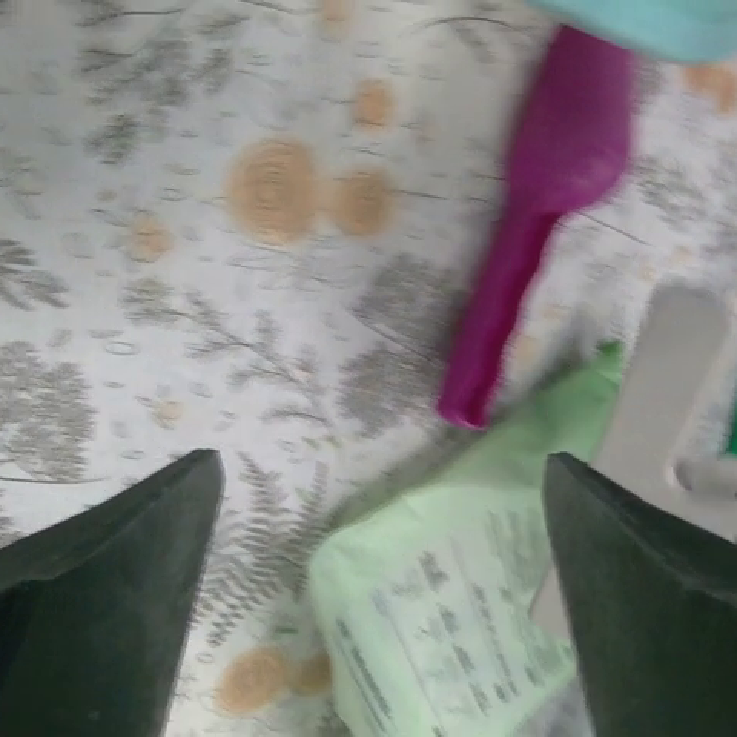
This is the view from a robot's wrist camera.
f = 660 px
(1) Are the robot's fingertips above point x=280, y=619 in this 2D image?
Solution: Yes.
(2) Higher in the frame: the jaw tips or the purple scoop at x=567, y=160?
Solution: The purple scoop at x=567, y=160 is higher in the frame.
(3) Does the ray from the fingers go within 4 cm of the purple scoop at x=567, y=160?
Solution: no
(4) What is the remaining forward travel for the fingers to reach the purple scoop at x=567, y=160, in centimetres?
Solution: Looks like 18.4 cm.
